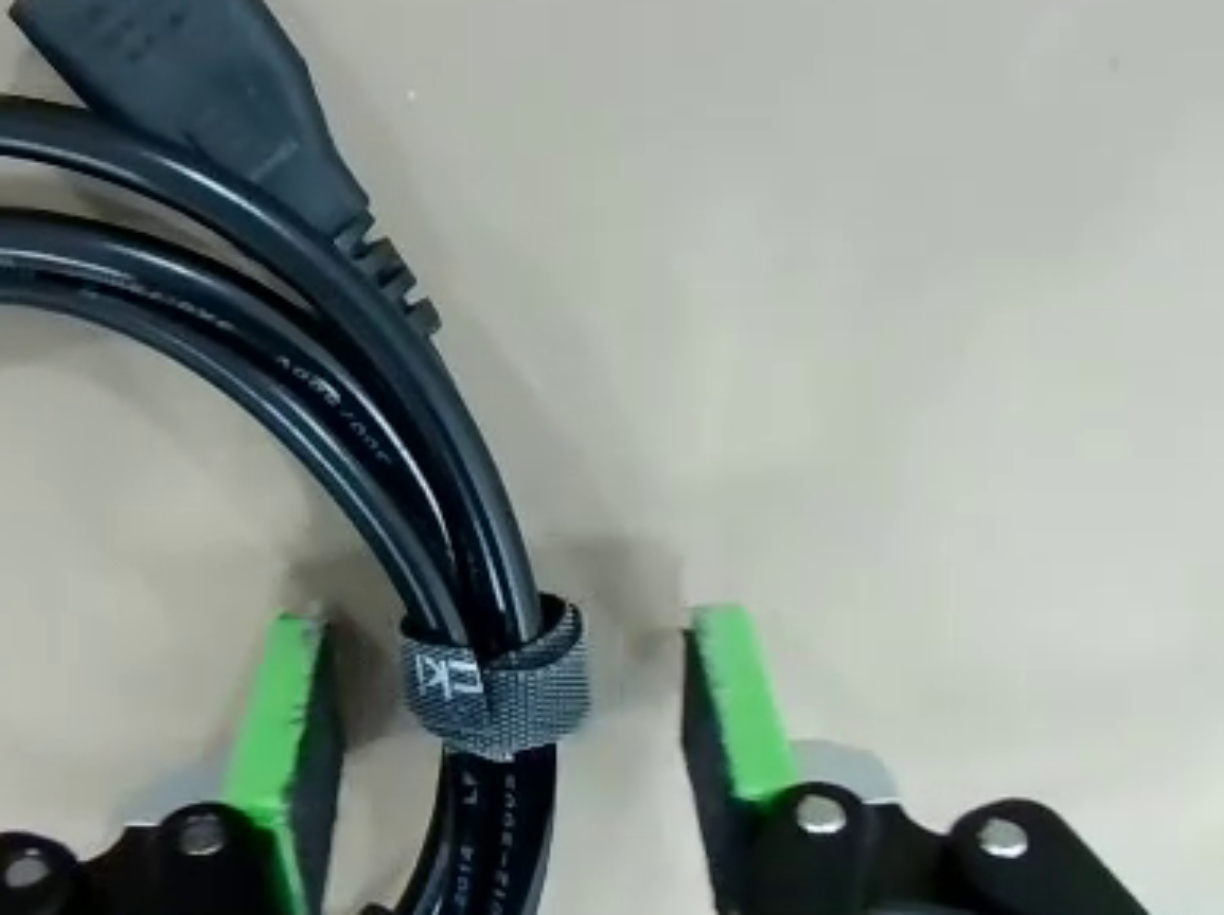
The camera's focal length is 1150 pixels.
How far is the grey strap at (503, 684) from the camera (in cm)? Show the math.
Real span ~ 2.2 cm
Opposite edges: (412, 711), (589, 660)
Span in pixels = sqrt((589 - 412)**2 + (711 - 660)**2) = 184 px
Depth = focal length * real span / span in pixels = 1150 * 2.2 / 184 = 13.8 cm
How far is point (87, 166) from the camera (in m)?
0.121
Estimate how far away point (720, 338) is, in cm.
15.2
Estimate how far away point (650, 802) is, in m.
0.169
